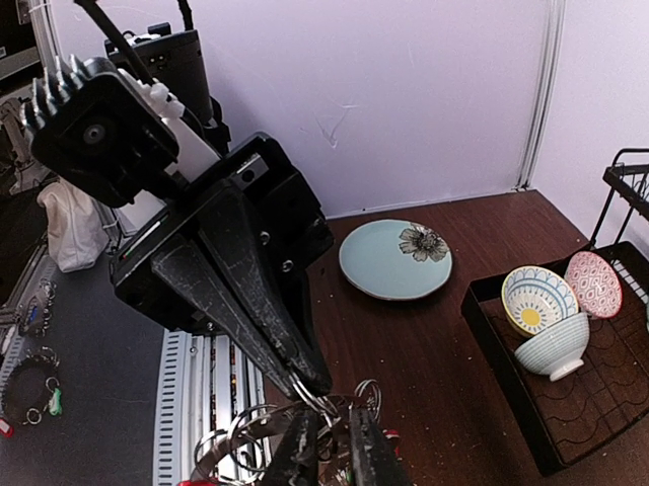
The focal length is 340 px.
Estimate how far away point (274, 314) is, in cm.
10.7
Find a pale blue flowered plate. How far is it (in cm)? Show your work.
Location: (395, 258)
Endpoints: (339, 260), (451, 260)
Size in the image = 451 - 339 = 112 px
Real size ≈ 19.4 cm
Distance = focal length * real size / size in the image = 340 * 19.4 / 112 = 58.9 cm
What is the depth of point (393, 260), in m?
0.589
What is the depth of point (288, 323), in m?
0.108
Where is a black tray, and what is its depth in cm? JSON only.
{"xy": [566, 417], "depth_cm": 32.6}
